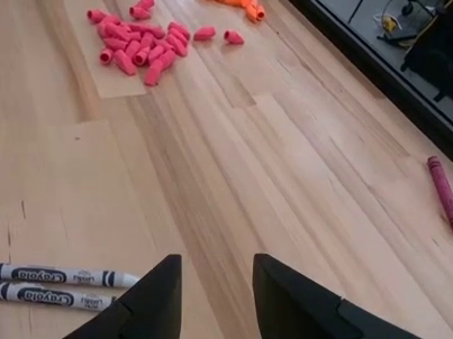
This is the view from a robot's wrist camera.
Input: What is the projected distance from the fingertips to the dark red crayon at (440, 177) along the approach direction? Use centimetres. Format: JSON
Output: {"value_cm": 20.3}
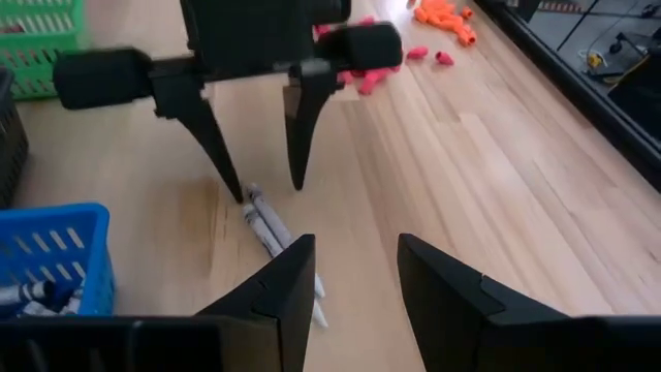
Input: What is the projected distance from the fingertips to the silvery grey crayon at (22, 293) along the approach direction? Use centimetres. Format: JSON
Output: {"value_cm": 3.7}
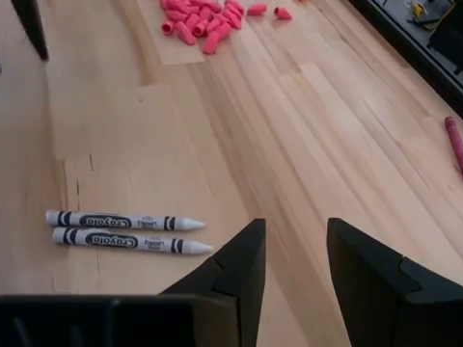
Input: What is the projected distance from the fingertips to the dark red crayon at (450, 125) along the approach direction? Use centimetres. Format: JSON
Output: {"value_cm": 22.8}
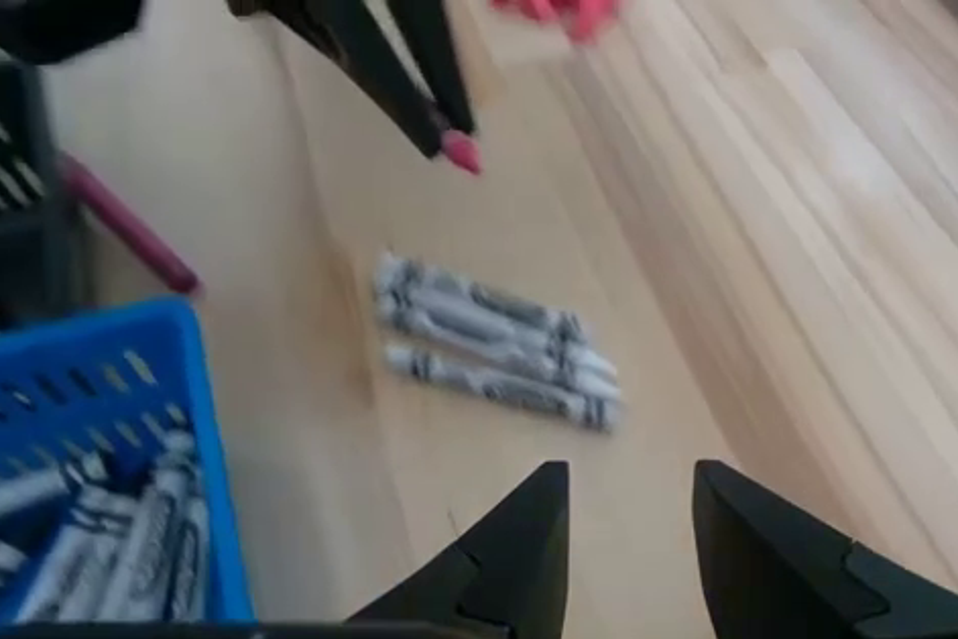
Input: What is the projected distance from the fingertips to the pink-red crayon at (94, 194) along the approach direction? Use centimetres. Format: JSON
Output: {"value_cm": 15.6}
